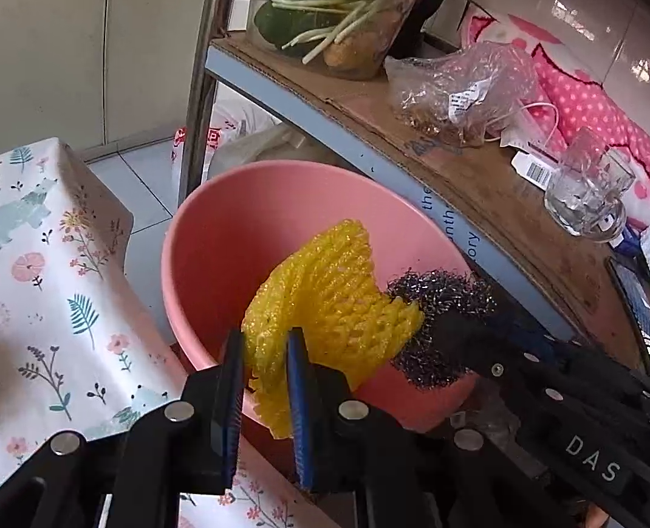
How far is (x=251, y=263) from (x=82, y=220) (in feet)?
0.51

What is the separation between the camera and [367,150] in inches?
13.53

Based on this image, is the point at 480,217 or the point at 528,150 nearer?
the point at 480,217

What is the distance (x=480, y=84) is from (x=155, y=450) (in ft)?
1.14

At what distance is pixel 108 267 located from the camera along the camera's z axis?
0.599ft

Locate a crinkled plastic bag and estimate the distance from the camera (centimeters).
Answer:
[463, 90], 29.9 centimeters

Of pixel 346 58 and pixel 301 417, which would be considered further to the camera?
pixel 346 58

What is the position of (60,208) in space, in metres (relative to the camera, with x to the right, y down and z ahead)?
(-0.163, -0.034, 0.188)

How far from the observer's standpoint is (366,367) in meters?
0.13

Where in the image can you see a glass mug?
(585, 193)

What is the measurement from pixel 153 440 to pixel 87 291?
13.7 cm

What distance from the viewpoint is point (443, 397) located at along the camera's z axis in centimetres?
20.3

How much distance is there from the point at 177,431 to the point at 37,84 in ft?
2.96

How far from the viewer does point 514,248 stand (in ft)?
0.93

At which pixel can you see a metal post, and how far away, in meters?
[218, 16], 0.391 meters

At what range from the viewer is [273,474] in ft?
0.48

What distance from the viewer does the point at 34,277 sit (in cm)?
16.4

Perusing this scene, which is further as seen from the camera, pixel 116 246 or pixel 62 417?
pixel 116 246

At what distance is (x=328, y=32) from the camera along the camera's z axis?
0.36 m

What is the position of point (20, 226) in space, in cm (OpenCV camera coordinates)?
(-18.9, -2.2, 17.7)
